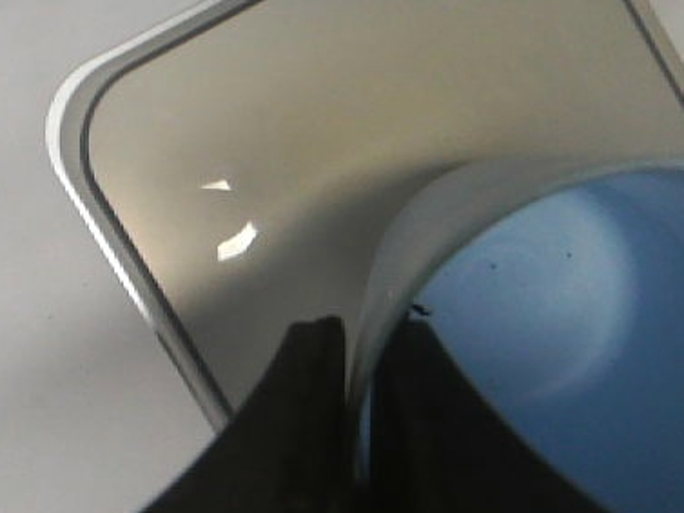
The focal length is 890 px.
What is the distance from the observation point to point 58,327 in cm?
23.0

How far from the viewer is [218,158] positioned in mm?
198

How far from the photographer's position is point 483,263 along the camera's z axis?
0.639 feet

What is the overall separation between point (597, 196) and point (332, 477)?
11.9cm

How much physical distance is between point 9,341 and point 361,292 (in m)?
0.092

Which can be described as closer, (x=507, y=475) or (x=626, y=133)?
(x=507, y=475)

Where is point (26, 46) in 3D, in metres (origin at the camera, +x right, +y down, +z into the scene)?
(-0.081, -0.054, 0.226)

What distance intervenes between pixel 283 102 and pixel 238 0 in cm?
2.5

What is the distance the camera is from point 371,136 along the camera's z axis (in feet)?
0.664

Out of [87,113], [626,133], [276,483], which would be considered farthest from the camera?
[626,133]

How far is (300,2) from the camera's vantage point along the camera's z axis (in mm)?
199

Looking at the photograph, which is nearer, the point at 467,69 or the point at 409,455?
the point at 409,455

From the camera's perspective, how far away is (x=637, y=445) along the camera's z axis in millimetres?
173

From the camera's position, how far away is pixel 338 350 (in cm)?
11.7

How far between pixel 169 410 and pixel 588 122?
0.129 meters

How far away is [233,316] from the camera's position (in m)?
0.200

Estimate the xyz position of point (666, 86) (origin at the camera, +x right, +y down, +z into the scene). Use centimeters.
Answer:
(8.1, -4.2, 21.8)

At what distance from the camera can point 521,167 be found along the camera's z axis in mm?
194

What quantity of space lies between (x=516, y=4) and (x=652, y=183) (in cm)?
5.9

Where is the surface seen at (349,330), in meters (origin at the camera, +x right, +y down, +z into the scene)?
(0.002, 0.017, 0.202)

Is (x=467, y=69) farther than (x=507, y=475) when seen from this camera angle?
Yes

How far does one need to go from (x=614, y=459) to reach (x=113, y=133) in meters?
0.123

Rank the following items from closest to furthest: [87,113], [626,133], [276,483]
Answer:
[276,483], [87,113], [626,133]
